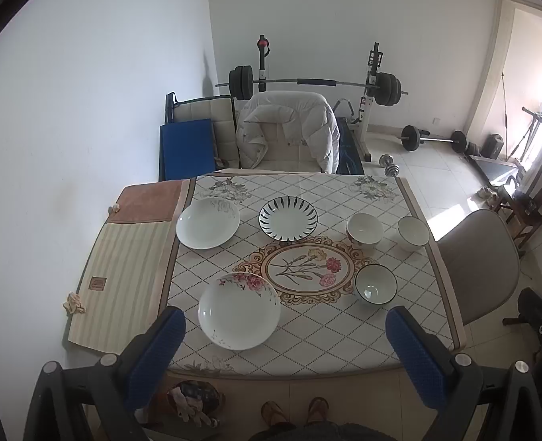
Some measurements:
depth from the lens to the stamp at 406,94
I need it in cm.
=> Not found
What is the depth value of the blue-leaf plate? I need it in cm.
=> No blue-leaf plate in this image
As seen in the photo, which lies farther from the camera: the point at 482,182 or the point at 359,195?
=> point at 482,182
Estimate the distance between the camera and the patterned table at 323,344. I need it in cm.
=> 52.3
